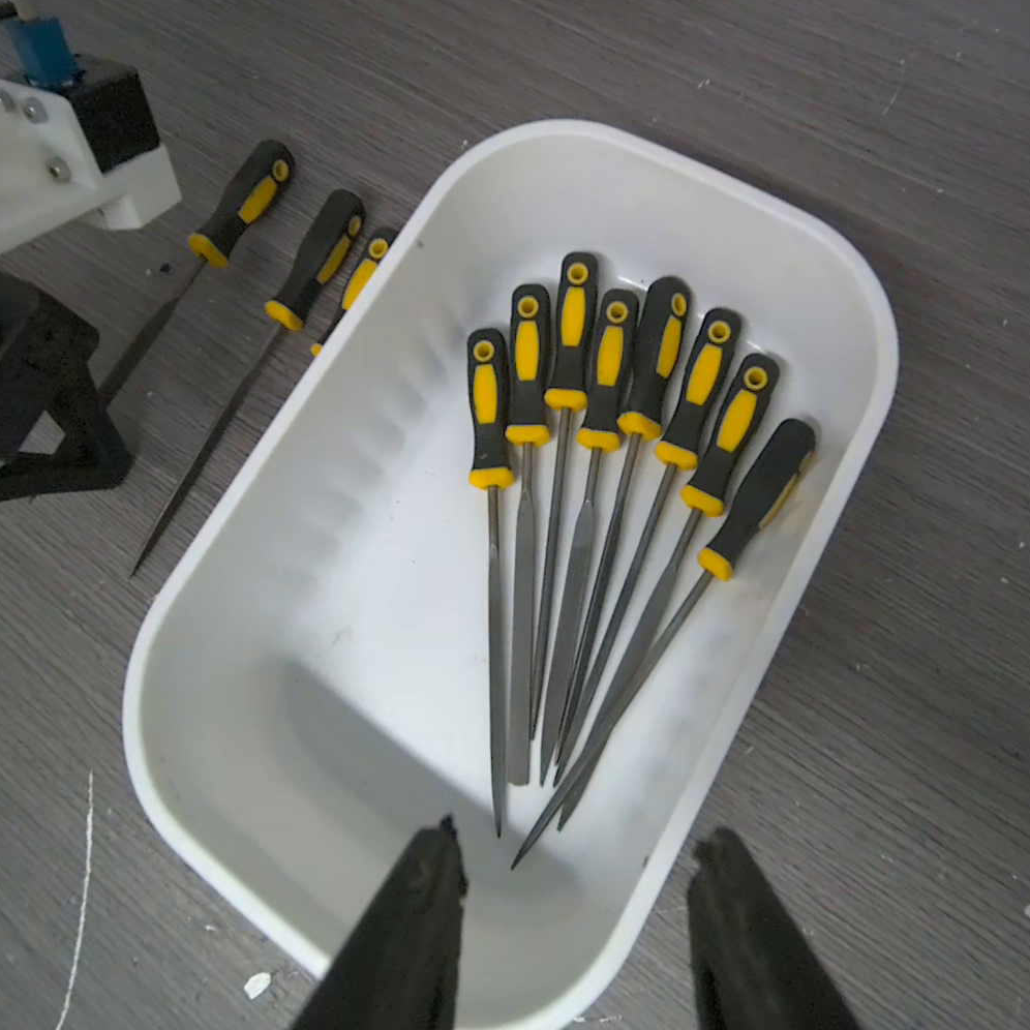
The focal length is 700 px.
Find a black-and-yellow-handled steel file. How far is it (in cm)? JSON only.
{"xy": [785, 456], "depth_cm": 24.7}
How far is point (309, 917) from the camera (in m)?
0.191
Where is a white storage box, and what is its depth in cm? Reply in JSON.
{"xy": [303, 720], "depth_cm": 25.3}
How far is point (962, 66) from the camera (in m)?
0.309
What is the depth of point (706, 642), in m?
0.247
